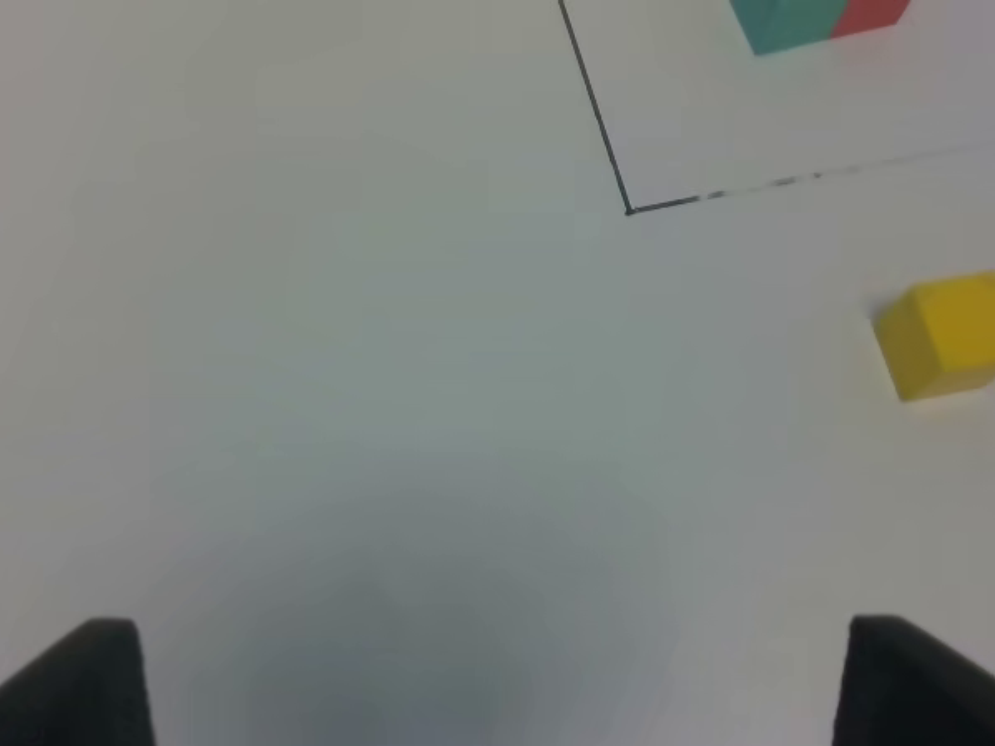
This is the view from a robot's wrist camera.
Prompt: the yellow cube @ (939, 336) less than 90 centimetres from the end effector fingertips
Response: yes

Prompt: Where does the teal-green cube @ (784, 29) sit, left or right, with respect to the gripper?
Response: right

Prompt: depth of the teal-green cube @ (784, 29)
Use cm.
Response: 48.9

